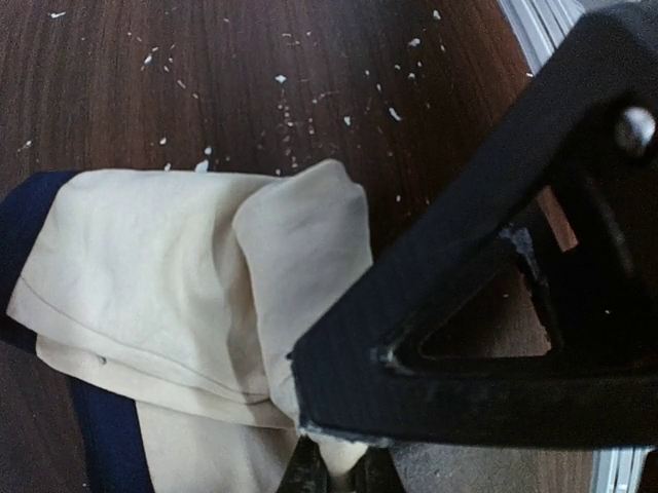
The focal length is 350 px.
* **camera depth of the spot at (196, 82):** 10.3 cm.
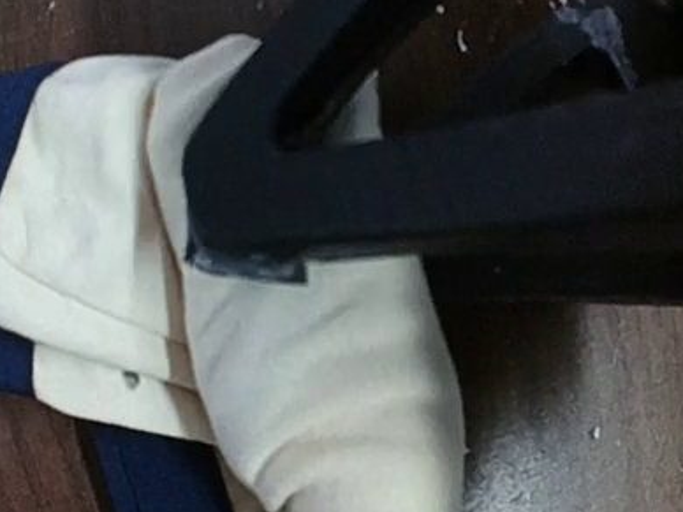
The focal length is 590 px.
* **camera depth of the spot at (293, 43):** 6.1 cm.
